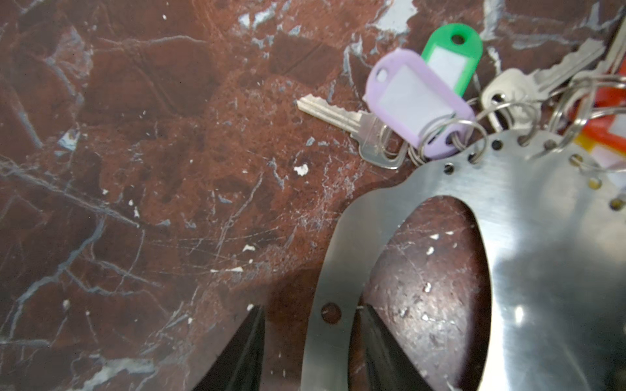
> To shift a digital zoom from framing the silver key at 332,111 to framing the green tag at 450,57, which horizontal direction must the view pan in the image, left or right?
Right
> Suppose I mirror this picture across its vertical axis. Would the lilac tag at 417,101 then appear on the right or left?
Left
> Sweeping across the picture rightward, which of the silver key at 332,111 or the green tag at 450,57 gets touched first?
The silver key
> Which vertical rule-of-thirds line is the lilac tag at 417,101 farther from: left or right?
Left
